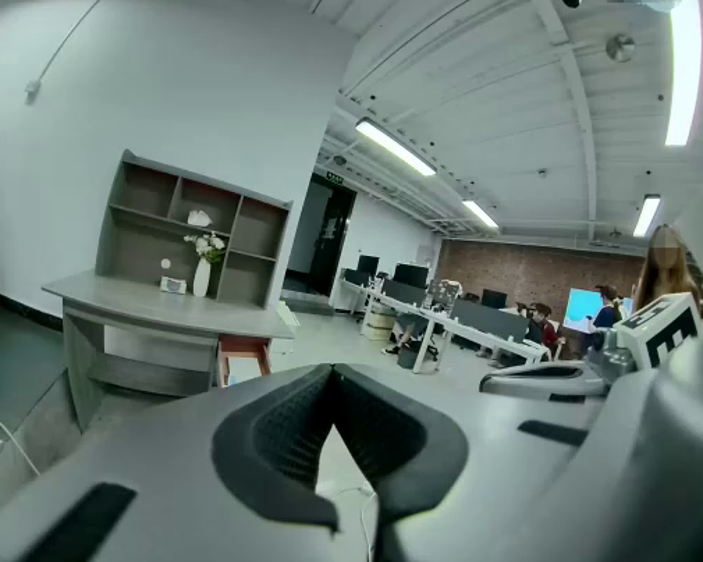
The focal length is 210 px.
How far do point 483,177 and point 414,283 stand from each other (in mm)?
1968

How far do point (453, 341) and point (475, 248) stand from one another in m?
2.379

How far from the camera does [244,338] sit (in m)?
0.762

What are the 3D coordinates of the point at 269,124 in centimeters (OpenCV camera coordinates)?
(-44.8, -88.0, 94.5)

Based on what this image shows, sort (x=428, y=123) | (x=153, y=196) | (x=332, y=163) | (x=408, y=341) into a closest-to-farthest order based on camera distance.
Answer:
1. (x=153, y=196)
2. (x=428, y=123)
3. (x=408, y=341)
4. (x=332, y=163)

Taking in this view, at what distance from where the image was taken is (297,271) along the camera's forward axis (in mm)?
4640

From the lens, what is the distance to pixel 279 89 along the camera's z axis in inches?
36.04

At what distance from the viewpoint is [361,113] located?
77.64 inches

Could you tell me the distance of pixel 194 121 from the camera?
2.405ft

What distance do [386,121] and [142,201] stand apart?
8.441 ft

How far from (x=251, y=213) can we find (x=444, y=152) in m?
2.714

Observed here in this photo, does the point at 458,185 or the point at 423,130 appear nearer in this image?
the point at 423,130

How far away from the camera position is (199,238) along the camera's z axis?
822 mm

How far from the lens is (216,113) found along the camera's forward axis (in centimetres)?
78.0

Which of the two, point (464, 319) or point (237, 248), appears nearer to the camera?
point (237, 248)

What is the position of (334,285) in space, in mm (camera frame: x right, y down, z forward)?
(-329, 100, 4177)

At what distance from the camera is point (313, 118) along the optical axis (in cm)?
107.3
